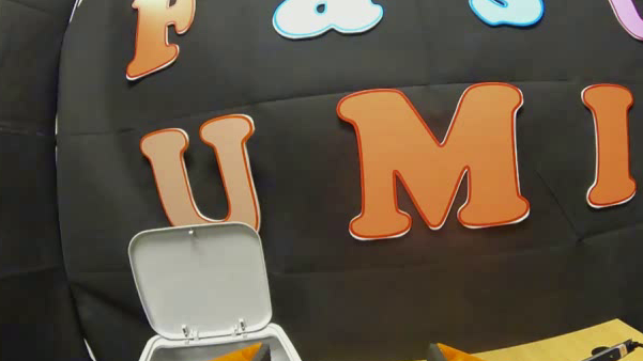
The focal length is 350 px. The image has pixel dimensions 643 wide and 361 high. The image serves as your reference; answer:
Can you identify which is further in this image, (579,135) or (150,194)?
(150,194)

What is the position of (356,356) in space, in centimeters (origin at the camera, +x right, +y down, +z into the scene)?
(8.3, 50.6, 75.8)

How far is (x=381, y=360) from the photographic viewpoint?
74.9 cm

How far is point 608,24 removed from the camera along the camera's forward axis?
0.552 m

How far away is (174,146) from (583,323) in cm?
118.8

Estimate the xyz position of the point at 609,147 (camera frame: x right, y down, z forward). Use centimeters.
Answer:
(65.0, -8.7, 57.1)

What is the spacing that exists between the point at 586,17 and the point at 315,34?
2.279ft

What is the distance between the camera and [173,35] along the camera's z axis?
791 millimetres

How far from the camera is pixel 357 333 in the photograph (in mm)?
747

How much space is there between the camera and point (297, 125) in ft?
2.362

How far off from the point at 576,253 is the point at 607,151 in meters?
0.283

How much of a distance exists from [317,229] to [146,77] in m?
0.650

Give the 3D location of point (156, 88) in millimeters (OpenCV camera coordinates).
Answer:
(-440, -277, 804)

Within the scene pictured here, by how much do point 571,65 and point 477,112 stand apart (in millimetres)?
295

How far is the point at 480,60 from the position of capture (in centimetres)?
63.6

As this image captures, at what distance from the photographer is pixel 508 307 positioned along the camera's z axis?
0.672 m

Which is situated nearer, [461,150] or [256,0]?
[461,150]

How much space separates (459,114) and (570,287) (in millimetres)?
557

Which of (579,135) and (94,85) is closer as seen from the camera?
(579,135)

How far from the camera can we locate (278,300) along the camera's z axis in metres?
0.765

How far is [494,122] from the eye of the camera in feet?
2.059
